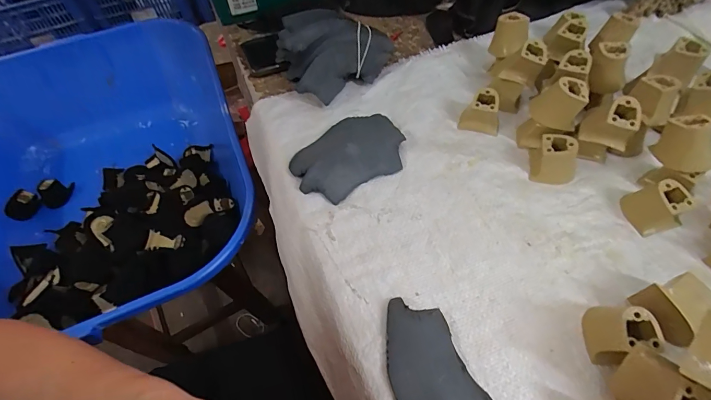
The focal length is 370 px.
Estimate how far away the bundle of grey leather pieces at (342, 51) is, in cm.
46.5
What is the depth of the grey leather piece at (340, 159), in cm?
40.0
